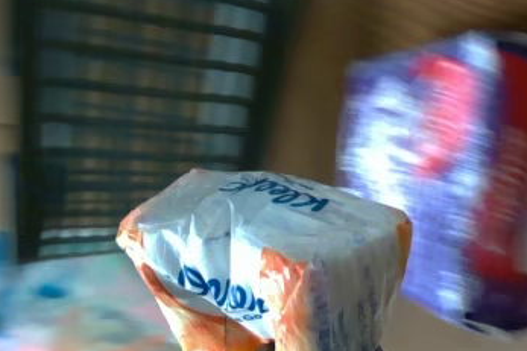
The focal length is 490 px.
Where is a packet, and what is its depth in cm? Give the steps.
Pixel: (460, 119)
Endpoints: (436, 314), (473, 32)
Size in pixels = sqrt((473 - 436)^2 + (314 - 32)^2) = 284 px
Real size ≈ 12.2 cm
Depth = focal length * real size / size in pixels = 490 * 12.2 / 284 = 21.0 cm
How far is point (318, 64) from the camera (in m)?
0.489
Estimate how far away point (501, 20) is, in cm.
26.4
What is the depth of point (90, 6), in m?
0.457
